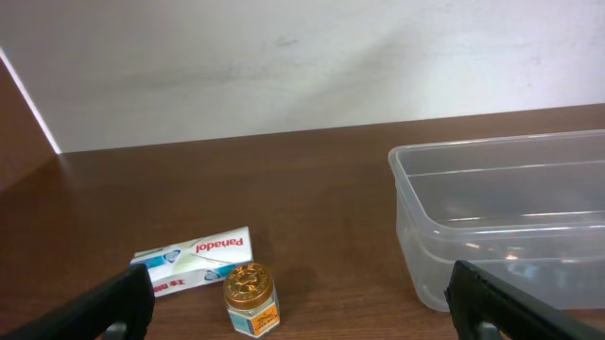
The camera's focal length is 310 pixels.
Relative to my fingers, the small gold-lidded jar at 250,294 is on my left.
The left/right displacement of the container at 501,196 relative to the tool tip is 211 mm right.
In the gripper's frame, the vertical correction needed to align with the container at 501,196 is 96 mm down.
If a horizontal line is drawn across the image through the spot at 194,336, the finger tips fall above it.
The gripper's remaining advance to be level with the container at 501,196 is 209 mm.
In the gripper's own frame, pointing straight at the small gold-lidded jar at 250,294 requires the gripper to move down.
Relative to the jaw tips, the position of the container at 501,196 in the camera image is higher.
